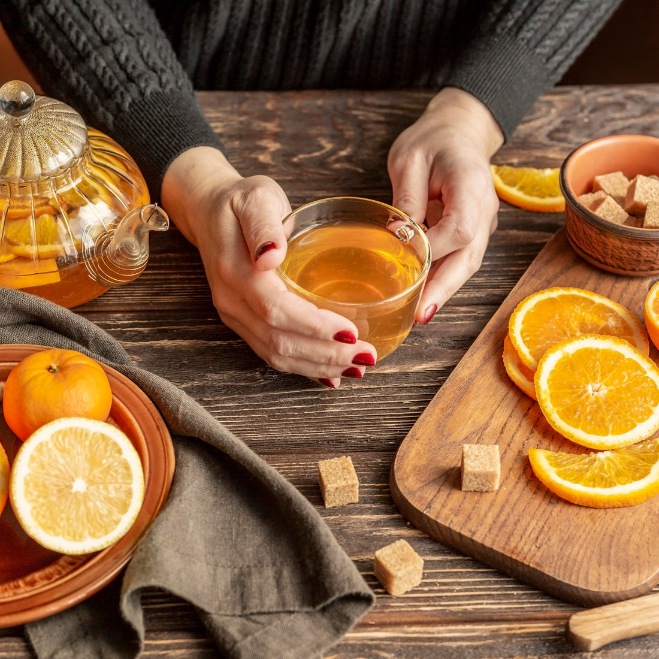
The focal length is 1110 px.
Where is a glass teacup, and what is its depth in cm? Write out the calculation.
Position in the image: (357, 264)
Endpoints: (296, 209), (413, 317)
Apparent span = sqrt((413 - 296)**2 + (317 - 209)**2) = 159 px
True span ~ 9.2 cm
Depth = focal length * true span / apparent span = 1110 * 9.2 / 159 = 64.2 cm
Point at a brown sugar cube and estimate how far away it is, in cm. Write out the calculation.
Position in the image: (398, 567)
Endpoints: (393, 542), (402, 593)
Apparent span = sqrt((402 - 393)**2 + (593 - 542)**2) = 52 px
True span ~ 2.6 cm
Depth = focal length * true span / apparent span = 1110 * 2.6 / 52 = 55.5 cm
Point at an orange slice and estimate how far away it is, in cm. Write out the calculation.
Position in the image: (568, 321)
Endpoints: (508, 325), (637, 318)
Apparent span = sqrt((637 - 508)**2 + (325 - 318)**2) = 129 px
True span ~ 7.8 cm
Depth = focal length * true span / apparent span = 1110 * 7.8 / 129 = 67.1 cm
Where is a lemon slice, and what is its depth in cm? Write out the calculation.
Position in the image: (76, 485)
Endpoints: (45, 546), (108, 423)
Apparent span = sqrt((108 - 45)**2 + (546 - 423)**2) = 138 px
True span ~ 6.8 cm
Depth = focal length * true span / apparent span = 1110 * 6.8 / 138 = 54.7 cm
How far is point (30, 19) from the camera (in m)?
0.741
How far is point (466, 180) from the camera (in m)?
0.690
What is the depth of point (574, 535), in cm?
57.3
